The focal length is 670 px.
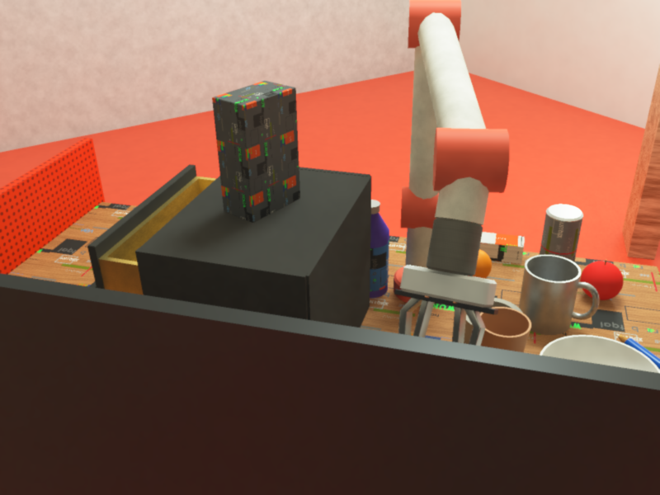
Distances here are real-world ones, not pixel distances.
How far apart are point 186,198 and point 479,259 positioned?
0.536m

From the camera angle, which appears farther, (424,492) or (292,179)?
(292,179)

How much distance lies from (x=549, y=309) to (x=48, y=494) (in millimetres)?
776

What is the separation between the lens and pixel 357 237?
1.040 metres

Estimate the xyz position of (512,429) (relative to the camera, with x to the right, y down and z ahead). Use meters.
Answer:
(0.147, 0.146, 0.541)

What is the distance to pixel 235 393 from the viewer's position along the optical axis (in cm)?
60.7

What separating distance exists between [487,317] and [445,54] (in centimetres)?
38.4

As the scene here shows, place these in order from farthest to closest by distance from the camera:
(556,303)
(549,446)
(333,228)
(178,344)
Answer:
(556,303), (333,228), (178,344), (549,446)

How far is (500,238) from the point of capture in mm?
1330

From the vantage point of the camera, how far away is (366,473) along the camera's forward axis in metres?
0.611

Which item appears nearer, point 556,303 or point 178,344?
point 178,344

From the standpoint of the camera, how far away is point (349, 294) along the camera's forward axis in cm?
103.8

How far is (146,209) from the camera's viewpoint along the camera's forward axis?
3.362 ft

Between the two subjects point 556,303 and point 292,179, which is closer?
point 292,179

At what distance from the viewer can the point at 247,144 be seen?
88.5 cm

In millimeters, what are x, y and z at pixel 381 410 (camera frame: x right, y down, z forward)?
(44, 138, 570)

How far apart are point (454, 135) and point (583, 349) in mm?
468

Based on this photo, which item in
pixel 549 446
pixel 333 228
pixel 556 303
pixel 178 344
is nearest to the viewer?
pixel 549 446

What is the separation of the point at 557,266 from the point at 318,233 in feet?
1.538

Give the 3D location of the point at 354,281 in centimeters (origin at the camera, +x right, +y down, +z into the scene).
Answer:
(3.8, 5.4, 105.9)

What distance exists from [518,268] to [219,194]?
2.019 ft

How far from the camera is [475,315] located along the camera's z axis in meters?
0.742

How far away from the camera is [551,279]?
1164mm
